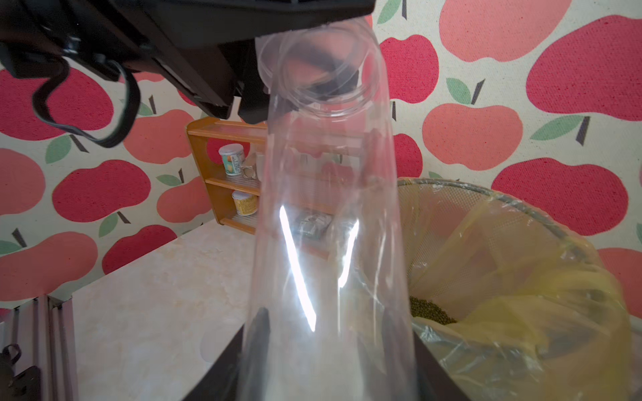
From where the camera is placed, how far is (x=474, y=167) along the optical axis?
1.688ft

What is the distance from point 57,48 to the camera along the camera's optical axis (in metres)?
0.11

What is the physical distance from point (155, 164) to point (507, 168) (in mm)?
909

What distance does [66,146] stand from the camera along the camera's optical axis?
0.52 m

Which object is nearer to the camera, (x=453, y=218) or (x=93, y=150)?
(x=453, y=218)

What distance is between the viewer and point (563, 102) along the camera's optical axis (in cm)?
39.2

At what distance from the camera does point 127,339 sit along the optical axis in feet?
1.50

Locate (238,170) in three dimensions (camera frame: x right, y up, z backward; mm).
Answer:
(-250, 65, -670)

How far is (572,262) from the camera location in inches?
9.19

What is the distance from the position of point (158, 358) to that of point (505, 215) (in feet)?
2.05

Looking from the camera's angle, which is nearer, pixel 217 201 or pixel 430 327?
pixel 430 327

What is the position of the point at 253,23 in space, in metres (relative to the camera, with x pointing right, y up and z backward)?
(-0.021, 0.050, -0.070)

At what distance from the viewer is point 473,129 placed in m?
0.49

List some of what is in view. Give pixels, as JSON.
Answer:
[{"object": "yellow bag", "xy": [493, 277]}]

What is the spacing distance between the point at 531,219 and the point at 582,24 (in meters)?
0.32

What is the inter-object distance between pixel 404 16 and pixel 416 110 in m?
0.19

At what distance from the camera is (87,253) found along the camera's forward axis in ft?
2.01
